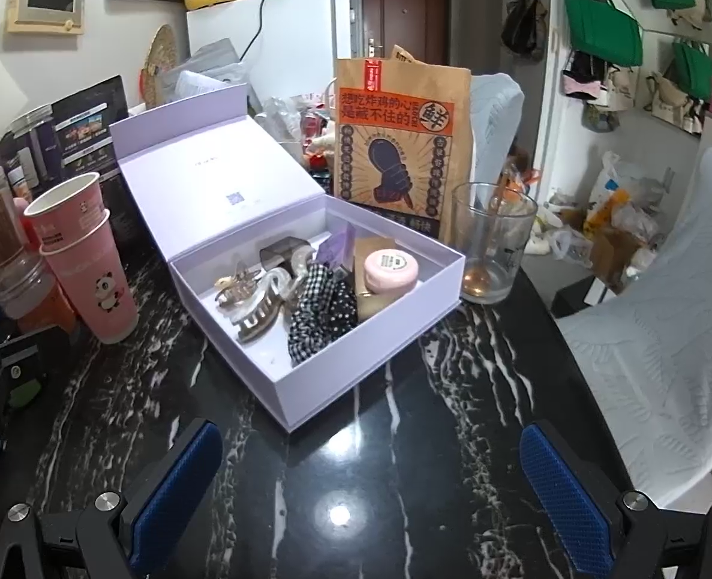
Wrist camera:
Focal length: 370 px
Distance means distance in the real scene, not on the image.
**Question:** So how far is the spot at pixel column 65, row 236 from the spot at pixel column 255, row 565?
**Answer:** 316mm or so.

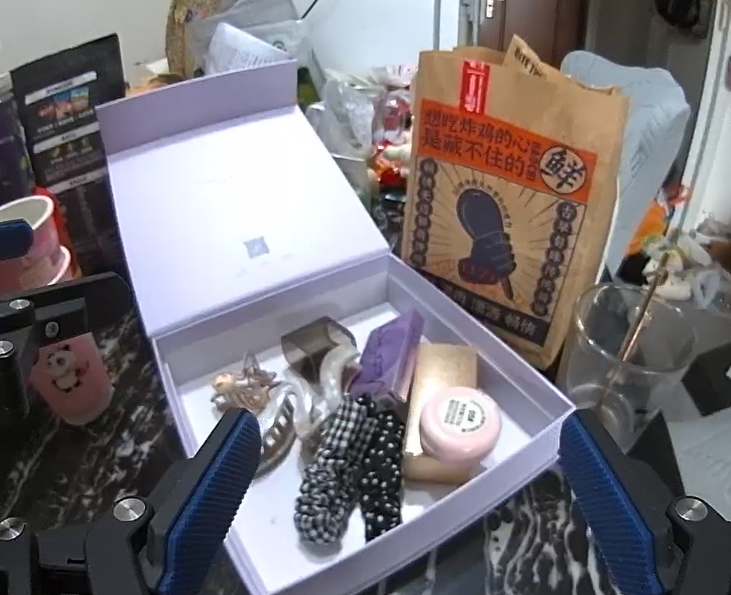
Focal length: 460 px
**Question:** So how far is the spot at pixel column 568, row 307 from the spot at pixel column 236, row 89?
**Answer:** 392mm or so.

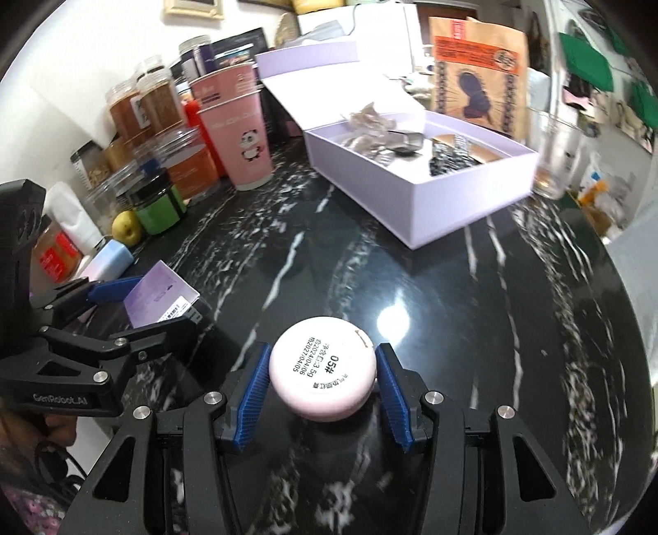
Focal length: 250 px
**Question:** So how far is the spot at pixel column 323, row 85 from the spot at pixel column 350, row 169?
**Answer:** 259mm or so.

